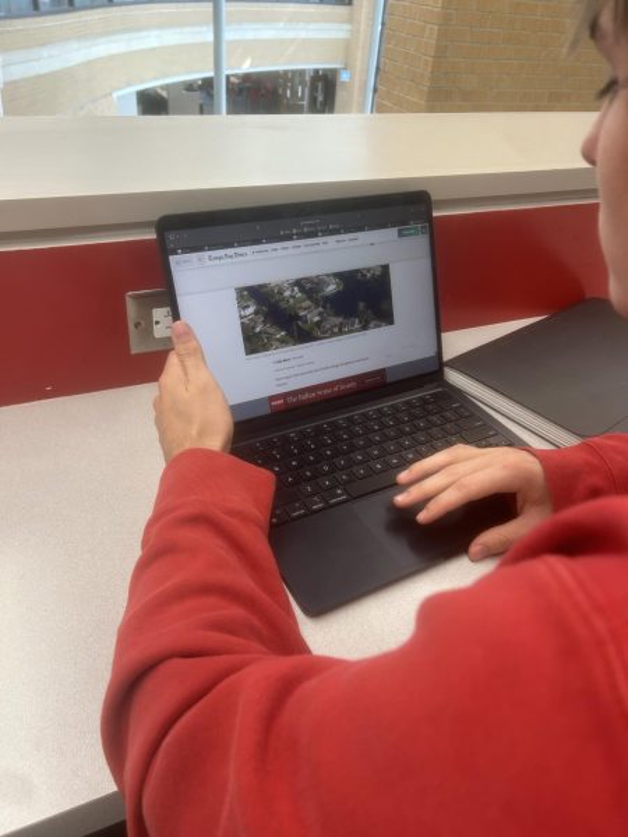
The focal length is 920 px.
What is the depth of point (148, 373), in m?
0.991
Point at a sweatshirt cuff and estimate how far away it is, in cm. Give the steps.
Location: (218, 480)
Opposite edges: (163, 469), (274, 491)
Span in the image = √((274 - 163)² + (491 - 469)²) = 113 px
Physical span ≈ 8.9 cm
Distance from the camera = focal length · physical span / span in the image = 920 · 8.9 / 113 = 72.5 cm
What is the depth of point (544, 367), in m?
1.066
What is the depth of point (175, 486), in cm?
71.1
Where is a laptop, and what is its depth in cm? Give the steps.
Location: (332, 380)
Opposite edges: (278, 208), (395, 576)
Span in the image = √((395 - 278)² + (576 - 208)²) = 386 px
Physical span ≈ 37.9 cm
Distance from the camera = focal length · physical span / span in the image = 920 · 37.9 / 386 = 90.3 cm
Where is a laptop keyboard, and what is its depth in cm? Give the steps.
Location: (362, 451)
Opposite edges: (244, 459), (482, 417)
Span in the image = √((482 - 244)² + (459 - 417)²) = 242 px
Physical span ≈ 23.4 cm
Distance from the camera = focal length · physical span / span in the image = 920 · 23.4 / 242 = 89.0 cm
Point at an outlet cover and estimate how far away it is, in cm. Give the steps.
Location: (148, 321)
Opposite edges: (147, 290), (150, 350)
Span in the image = √((150 - 147)² + (350 - 290)²) = 60 px
Physical span ≈ 6.2 cm
Distance from the camera = focal length · physical span / span in the image = 920 · 6.2 / 60 = 95.1 cm
